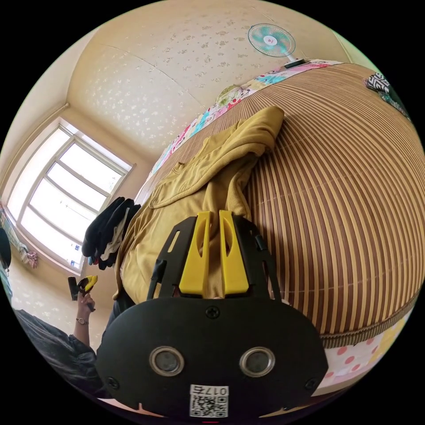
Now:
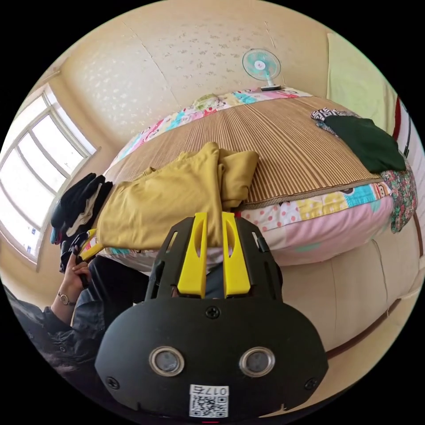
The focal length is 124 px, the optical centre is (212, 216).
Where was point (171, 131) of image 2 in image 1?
[195, 135]
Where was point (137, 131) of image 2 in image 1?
[168, 142]
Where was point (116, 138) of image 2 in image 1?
[149, 153]
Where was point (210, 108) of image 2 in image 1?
[233, 100]
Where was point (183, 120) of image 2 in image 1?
[208, 121]
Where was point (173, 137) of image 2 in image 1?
[194, 145]
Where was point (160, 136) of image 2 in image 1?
[185, 143]
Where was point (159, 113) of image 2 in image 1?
[184, 118]
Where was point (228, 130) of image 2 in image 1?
hidden
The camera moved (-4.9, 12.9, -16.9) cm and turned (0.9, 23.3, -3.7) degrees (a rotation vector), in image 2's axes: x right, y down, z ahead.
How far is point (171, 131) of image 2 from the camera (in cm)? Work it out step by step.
Same point in image 1: (195, 135)
Lens distortion: too large to triangulate
Estimated depth ≈ 81.7 cm
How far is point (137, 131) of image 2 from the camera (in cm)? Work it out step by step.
Same point in image 1: (168, 142)
Lens distortion: too large to triangulate
Estimated depth ≈ 150.2 cm
